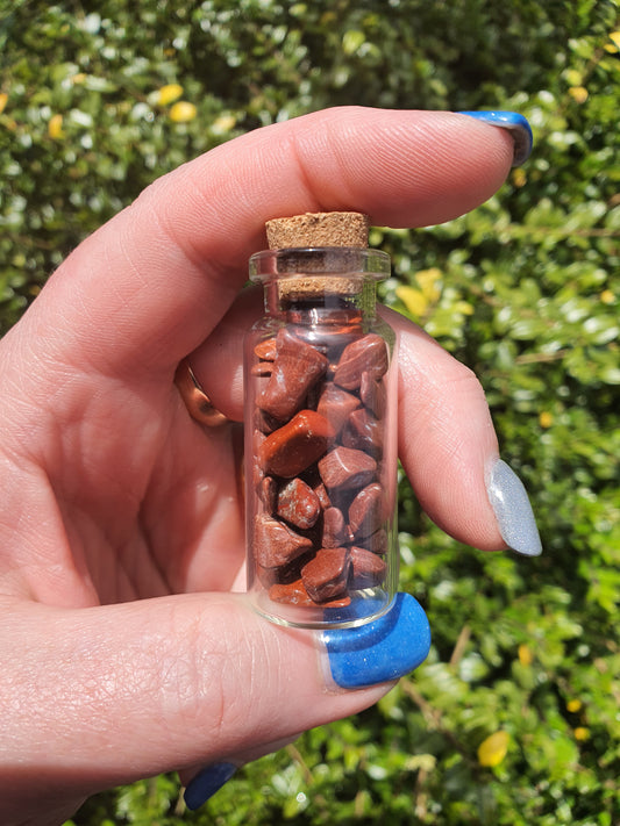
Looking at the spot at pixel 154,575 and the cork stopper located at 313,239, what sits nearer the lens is the cork stopper located at 313,239.
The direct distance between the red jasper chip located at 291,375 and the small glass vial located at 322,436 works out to 0.3 in.
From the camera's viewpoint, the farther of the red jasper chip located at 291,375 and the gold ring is the gold ring.
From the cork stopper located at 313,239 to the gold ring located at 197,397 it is 1.8 in.
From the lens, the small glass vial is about 4.6 in away.
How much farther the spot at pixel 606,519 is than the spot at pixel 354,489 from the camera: 1.8 in.
